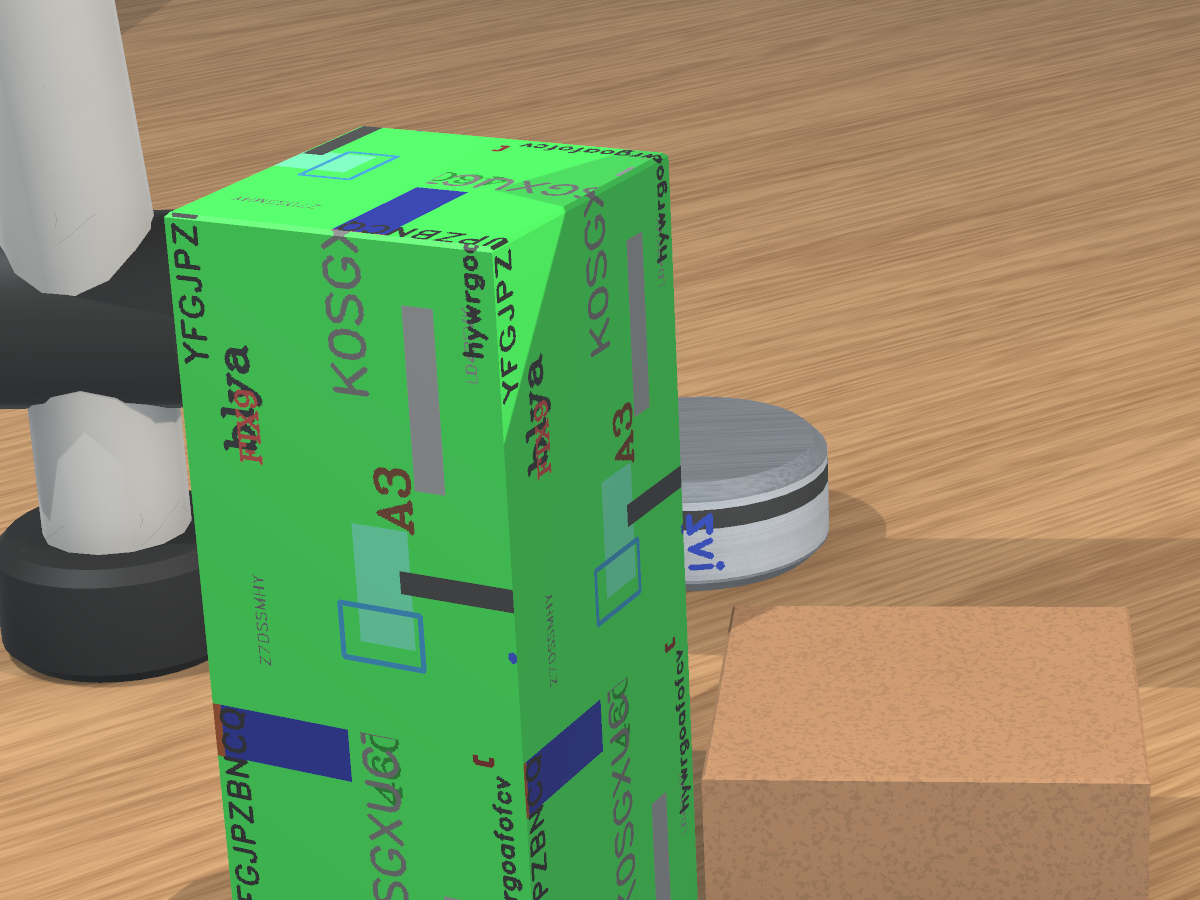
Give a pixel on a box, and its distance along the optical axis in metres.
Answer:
(927, 756), 0.668 metres

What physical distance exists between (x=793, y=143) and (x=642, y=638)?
0.84 meters

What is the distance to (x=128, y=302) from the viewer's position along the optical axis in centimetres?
82.7

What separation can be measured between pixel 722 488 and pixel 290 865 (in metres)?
0.34

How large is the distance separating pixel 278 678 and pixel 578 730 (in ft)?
0.19

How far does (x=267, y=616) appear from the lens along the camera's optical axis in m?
0.56

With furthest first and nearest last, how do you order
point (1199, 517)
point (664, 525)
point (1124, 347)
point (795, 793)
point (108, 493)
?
point (1124, 347) → point (1199, 517) → point (108, 493) → point (795, 793) → point (664, 525)

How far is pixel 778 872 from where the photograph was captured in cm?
67.0

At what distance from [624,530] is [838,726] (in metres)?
0.14

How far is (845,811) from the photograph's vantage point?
0.66 meters

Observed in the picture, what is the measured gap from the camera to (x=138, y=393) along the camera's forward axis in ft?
2.76

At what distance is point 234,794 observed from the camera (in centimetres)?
57.7

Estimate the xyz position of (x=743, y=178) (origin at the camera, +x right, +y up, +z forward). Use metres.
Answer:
(0.064, 0.121, 1.342)

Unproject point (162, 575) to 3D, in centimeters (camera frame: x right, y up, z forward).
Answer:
(-12.4, -3.6, 85.1)

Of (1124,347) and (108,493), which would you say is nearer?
(108,493)

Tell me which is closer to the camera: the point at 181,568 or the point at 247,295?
the point at 247,295

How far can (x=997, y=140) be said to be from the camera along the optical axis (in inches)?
54.49

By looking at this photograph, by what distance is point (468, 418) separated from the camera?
0.52 meters
